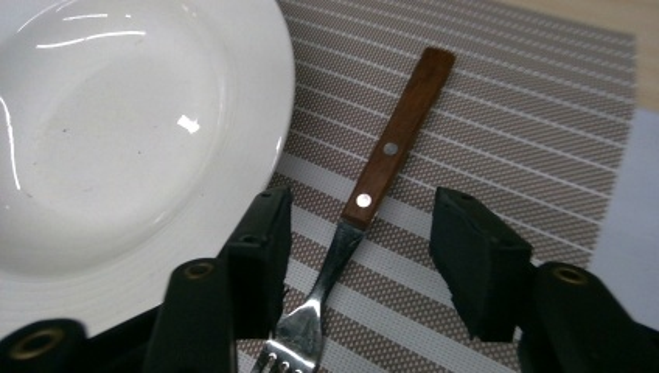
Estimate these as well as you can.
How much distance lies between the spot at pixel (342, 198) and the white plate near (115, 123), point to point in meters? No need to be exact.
0.13
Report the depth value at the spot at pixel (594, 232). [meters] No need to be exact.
0.14
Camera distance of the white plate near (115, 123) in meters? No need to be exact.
0.18
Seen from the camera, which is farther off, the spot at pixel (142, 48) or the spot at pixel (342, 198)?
spot at pixel (142, 48)
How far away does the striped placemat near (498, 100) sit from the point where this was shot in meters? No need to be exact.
0.17
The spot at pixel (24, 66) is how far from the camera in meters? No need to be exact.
0.19
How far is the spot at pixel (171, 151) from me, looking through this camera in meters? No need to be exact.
0.17
